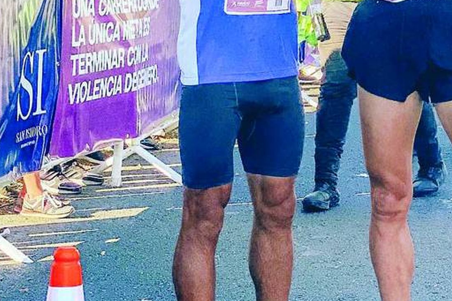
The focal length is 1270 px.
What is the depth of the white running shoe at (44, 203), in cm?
734.4
